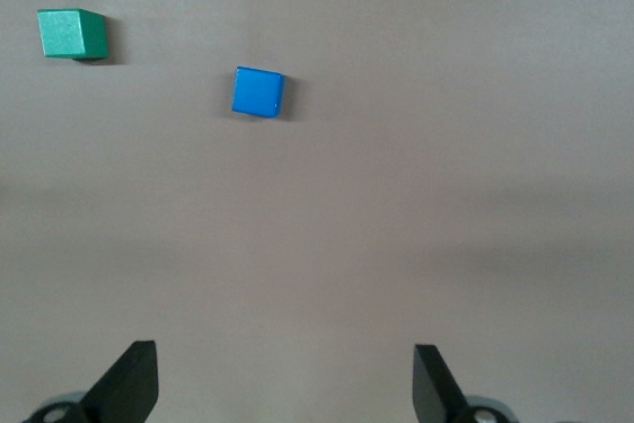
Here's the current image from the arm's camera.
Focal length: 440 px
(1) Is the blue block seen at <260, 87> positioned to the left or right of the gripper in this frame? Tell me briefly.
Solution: The answer is left.
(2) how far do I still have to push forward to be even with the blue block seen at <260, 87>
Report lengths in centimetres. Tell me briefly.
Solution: About 33.3 cm along the axis.
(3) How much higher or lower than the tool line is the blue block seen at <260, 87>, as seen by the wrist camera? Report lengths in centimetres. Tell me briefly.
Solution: Go 14.1 cm up.
